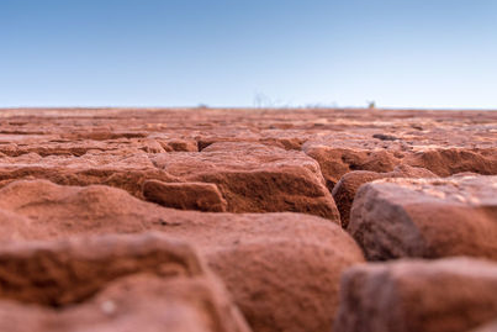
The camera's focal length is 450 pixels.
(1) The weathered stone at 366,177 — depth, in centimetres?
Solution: about 61.7 centimetres
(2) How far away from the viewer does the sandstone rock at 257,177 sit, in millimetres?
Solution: about 569 millimetres
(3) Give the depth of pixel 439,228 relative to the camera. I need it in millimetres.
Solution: about 392 millimetres
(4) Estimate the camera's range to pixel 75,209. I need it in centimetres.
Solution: about 48.4 centimetres
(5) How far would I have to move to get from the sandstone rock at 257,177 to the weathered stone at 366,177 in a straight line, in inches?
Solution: about 6.6 inches
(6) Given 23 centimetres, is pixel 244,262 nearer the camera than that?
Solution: no
